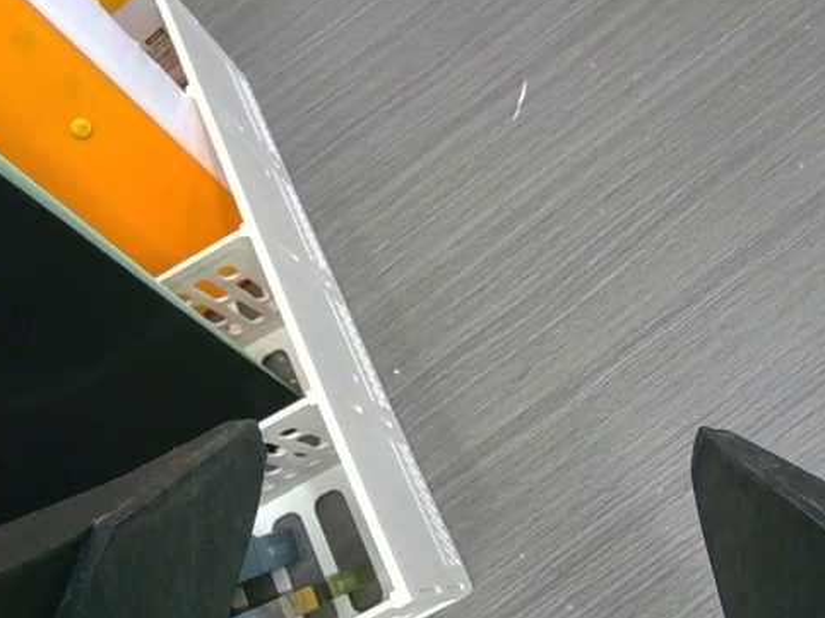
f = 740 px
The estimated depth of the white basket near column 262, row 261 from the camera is 0.30 m.
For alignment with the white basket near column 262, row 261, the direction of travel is left.
